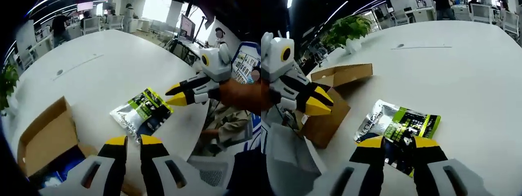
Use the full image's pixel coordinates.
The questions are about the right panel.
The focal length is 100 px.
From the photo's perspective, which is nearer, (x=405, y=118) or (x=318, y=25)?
(x=405, y=118)

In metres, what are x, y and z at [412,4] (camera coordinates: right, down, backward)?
(0.973, -4.632, -3.580)

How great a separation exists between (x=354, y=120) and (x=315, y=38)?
741.7 cm

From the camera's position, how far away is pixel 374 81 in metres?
0.345

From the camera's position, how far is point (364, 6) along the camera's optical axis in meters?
4.326

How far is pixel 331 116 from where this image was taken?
24.5cm

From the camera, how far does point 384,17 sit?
4688mm

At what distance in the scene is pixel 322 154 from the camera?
0.220 metres

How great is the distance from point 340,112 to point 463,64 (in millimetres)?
386

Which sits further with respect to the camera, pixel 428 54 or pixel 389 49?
pixel 389 49

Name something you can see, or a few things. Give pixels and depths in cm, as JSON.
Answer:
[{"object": "green plant", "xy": [349, 27], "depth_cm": 57.2}]

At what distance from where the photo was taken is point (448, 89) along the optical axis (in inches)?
8.52

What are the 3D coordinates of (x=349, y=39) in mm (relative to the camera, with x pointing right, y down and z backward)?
(-320, -431, -651)

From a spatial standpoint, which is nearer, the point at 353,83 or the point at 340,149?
the point at 340,149

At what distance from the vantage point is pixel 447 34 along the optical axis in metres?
0.415

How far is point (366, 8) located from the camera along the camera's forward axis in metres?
4.423

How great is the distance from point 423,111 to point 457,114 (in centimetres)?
7.0

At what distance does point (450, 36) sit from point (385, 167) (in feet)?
1.871
